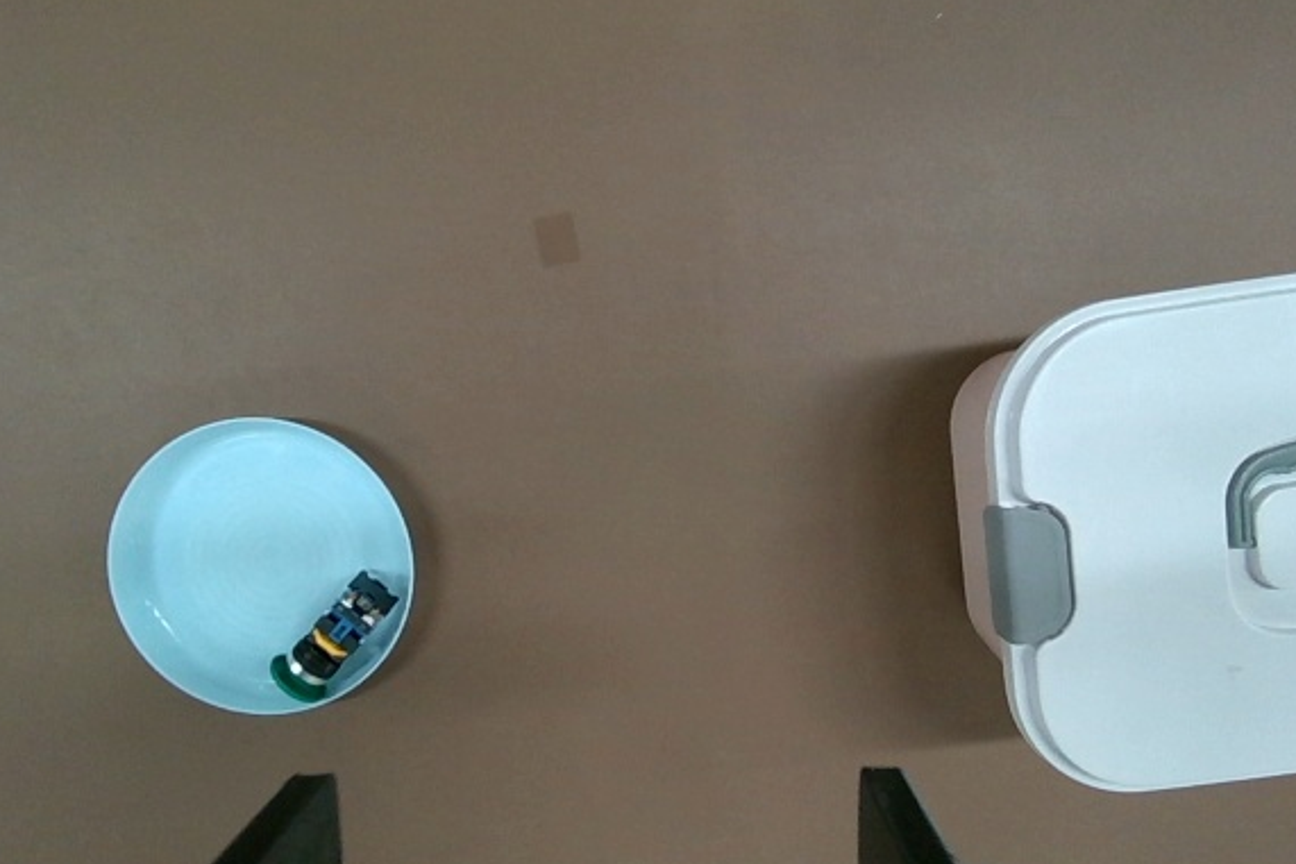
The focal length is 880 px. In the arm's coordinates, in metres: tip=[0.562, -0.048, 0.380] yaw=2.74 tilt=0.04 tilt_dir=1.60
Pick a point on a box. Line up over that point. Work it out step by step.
Box: at (1199, 558)
Spot straight below the gripper: (635, 479)
Gap right in the picture ≈ 0.262 m
Gap up in the picture ≈ -0.020 m
Picture right, in the arm's axes = (cos(yaw), sin(yaw)) = (cos(2.74), sin(2.74)) = (-0.920, 0.391)
Picture up, in the arm's axes = (-sin(yaw), cos(yaw)) = (-0.391, -0.920)
Move = gap right · picture right + gap up · picture up = 0.262 · (-0.920, 0.391) + (-0.020) · (-0.391, -0.920) = (-0.233, 0.121) m
Target = tip + move = (0.562, -0.048) + (-0.233, 0.121) = (0.329, 0.073) m
Length of the move = √((-0.233)² + 0.121²) = 0.263 m
Lined up to begin with (within 0.02 m)? 0.263 ≥ 0.02, so no
